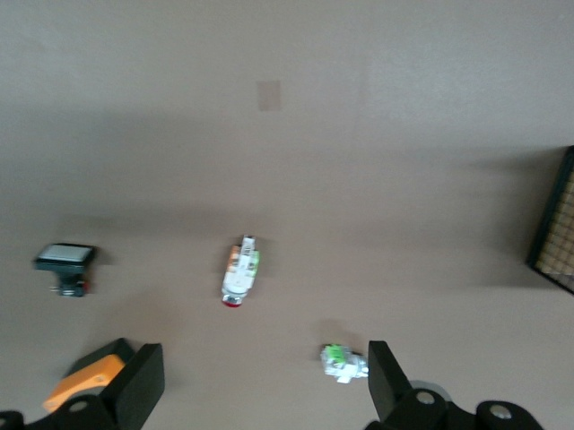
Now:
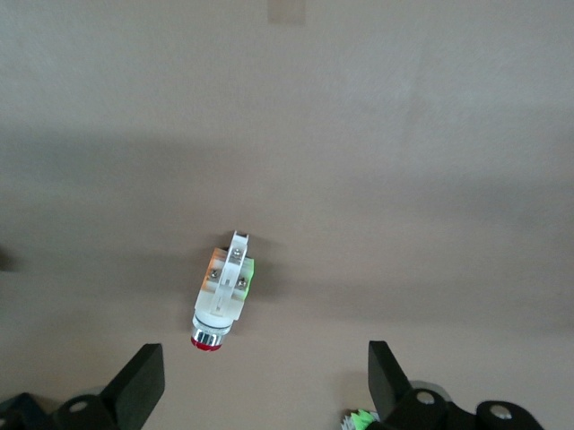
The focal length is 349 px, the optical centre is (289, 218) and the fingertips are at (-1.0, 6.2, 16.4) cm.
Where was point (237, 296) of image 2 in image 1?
[249, 274]
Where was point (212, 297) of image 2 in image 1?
[233, 276]
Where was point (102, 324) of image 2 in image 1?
[166, 294]
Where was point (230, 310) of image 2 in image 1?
[245, 283]
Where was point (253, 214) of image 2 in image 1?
[256, 224]
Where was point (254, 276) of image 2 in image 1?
[259, 261]
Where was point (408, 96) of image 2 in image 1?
[348, 147]
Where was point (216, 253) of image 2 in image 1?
[234, 249]
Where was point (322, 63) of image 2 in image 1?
[293, 132]
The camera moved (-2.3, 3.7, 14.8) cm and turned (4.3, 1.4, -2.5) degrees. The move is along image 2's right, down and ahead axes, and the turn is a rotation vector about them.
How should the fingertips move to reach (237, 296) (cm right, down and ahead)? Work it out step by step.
Same point in image 1: (249, 274)
Lens distortion: small
With the camera's turn undone = (249, 274) rotated by (-4.3, -1.4, 2.5) degrees = (237, 299)
Disparity in y = 299 − 296 = 3 px, too small to triangulate
Depth by eye ≈ 22.6 cm
Right of the camera = (x − centre x) × depth / focal length = (237 − 289) × 22.6 / 349 = -3.4 cm
Down from the camera = (y − centre y) × depth / focal length = (296 − 218) × 22.6 / 349 = 5.1 cm
Offset = (right, down, depth) − fingertips = (-3.4, 5.1, 22.6) − (-1.0, 6.2, 16.4) = (-2.4, -1.1, 6.2) cm
Between the fingers? no
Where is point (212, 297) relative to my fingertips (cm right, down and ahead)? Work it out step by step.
Same point in image 1: (233, 276)
Lens distortion: small
With the camera's turn undone = (233, 276) rotated by (-4.3, -1.4, 2.5) degrees = (220, 301)
Disparity in x = 220 − 212 = 8 px, too small to triangulate
Depth by eye ≈ 22.4 cm
Right of the camera = (x − centre x) × depth / focal length = (212 − 289) × 22.4 / 349 = -4.9 cm
Down from the camera = (y − centre y) × depth / focal length = (297 − 218) × 22.4 / 349 = 5.1 cm
Offset = (right, down, depth) − fingertips = (-4.9, 5.1, 22.4) − (-1.0, 6.2, 16.4) = (-3.9, -1.1, 6.0) cm
Between the fingers? no
